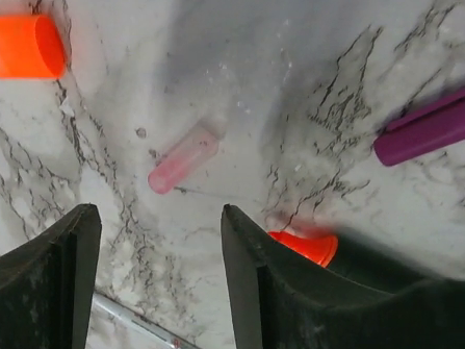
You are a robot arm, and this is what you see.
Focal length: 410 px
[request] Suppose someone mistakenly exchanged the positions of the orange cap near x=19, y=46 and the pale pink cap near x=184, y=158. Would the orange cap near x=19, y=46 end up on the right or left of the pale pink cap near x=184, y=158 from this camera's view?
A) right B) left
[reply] A
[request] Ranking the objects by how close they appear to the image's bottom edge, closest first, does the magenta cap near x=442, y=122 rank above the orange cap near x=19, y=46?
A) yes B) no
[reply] A
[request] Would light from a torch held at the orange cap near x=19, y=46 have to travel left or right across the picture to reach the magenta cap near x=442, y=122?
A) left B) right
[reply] B
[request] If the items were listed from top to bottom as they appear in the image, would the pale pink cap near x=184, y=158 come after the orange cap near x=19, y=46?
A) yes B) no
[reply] A
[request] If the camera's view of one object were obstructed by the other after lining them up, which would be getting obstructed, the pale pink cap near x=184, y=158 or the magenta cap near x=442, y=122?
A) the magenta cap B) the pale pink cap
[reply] B
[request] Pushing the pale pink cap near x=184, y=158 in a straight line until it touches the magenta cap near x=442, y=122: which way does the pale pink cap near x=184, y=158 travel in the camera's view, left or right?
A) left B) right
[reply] B
